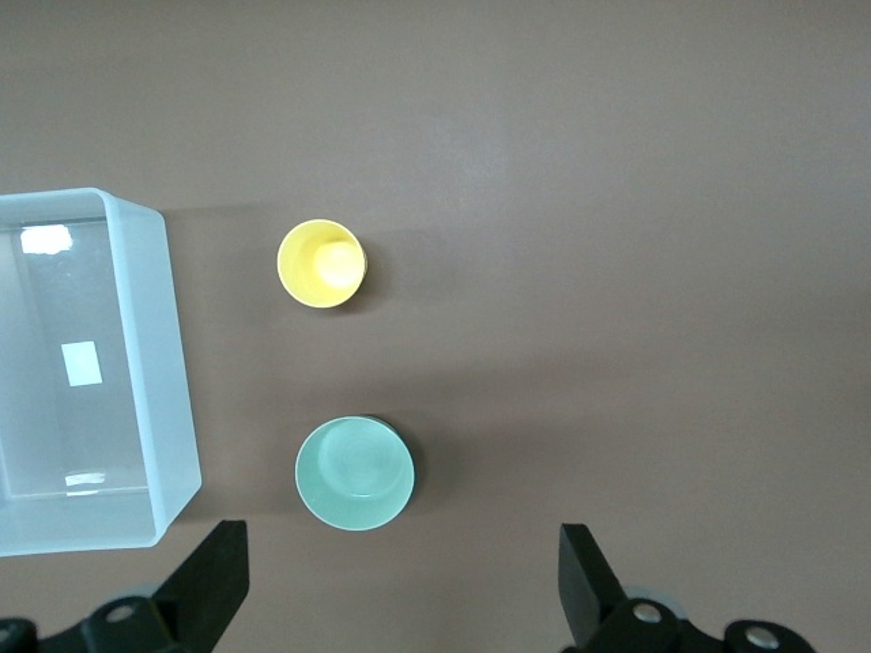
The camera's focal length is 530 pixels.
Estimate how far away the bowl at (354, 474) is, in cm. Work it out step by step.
Physical span ≈ 12.8 cm
Edge pixels: (294, 474), (415, 474)
Apparent span = 415 - 294 = 121 px
Distance = focal length · physical span / apparent span = 530 · 12.8 / 121 = 56.1 cm
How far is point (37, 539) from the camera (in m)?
0.505
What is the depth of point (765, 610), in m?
0.595
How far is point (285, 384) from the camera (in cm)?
56.7
